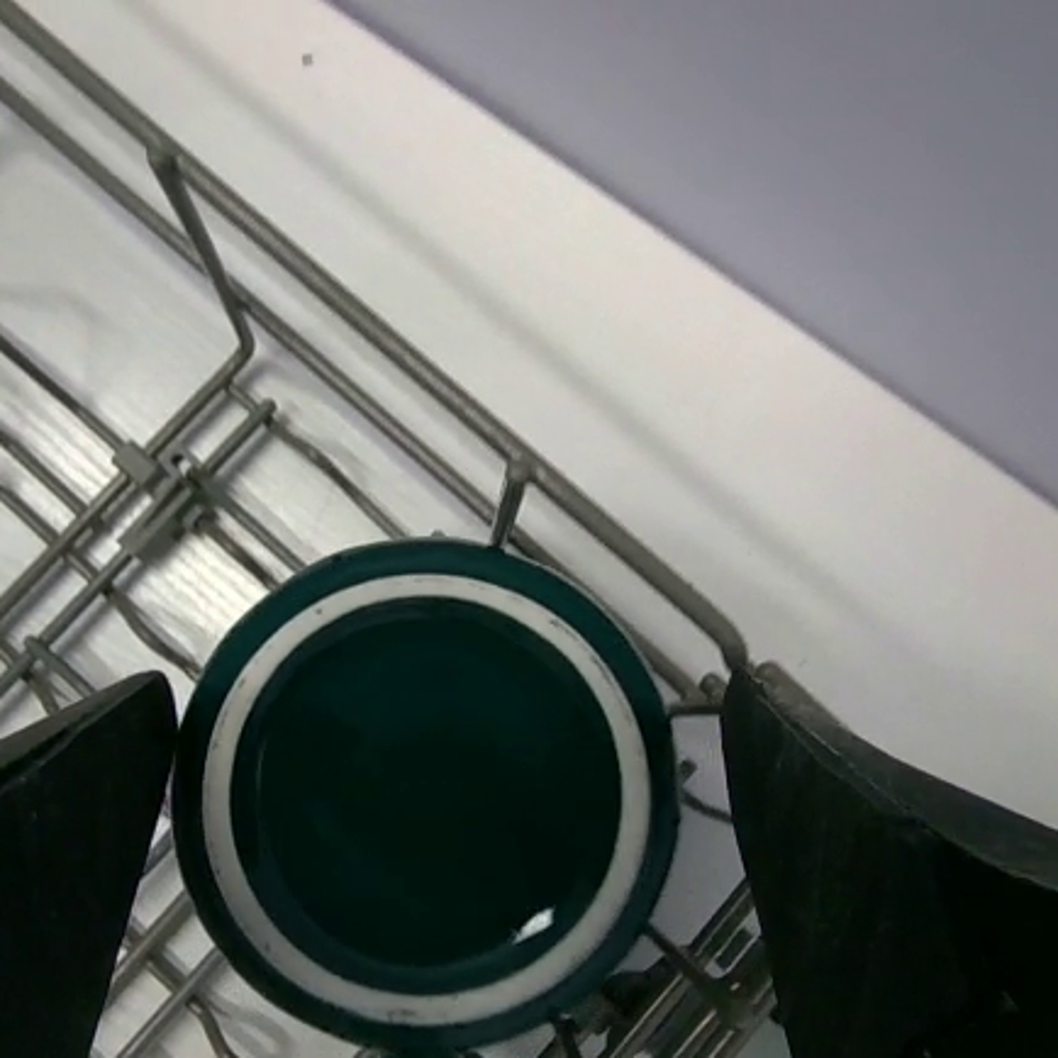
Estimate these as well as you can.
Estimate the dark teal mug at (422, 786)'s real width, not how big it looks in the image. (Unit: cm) Close to 8 cm.
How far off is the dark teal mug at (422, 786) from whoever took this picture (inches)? It's 6 in away.
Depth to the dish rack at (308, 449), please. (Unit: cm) Maybe 25 cm.
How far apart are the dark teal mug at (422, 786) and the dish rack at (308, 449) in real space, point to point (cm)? About 13 cm apart.
